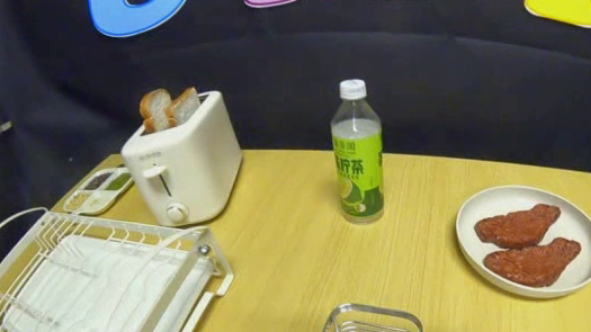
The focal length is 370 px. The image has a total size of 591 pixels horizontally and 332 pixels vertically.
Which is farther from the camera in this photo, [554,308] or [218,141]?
[218,141]

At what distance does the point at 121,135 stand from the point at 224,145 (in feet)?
1.48

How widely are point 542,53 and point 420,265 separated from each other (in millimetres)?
503

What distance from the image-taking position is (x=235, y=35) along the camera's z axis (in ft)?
2.25

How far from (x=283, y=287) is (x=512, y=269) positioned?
272mm

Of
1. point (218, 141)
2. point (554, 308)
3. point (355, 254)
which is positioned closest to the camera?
point (554, 308)

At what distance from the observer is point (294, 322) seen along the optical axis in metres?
0.36

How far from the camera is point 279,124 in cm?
77.5

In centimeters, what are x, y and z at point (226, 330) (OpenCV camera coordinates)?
(-8.6, 20.3, 37.2)

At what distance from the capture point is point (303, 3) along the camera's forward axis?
0.62 m

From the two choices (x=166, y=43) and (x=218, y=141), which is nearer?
(x=218, y=141)

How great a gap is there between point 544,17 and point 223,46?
595mm

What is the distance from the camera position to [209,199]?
557 millimetres

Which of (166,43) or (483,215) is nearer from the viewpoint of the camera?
(483,215)

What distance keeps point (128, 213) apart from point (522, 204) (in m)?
0.66

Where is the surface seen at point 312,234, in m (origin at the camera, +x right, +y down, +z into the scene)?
(0.022, 0.107, 0.495)

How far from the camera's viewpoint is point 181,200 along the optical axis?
534 mm

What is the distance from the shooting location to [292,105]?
743 millimetres

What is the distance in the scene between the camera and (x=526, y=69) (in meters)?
0.57

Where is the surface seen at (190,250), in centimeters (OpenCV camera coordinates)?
(-12.2, 10.2, 39.9)

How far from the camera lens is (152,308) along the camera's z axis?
328 mm

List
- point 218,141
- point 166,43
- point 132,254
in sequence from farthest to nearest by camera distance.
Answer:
1. point 166,43
2. point 218,141
3. point 132,254

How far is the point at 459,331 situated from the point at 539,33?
0.59 metres
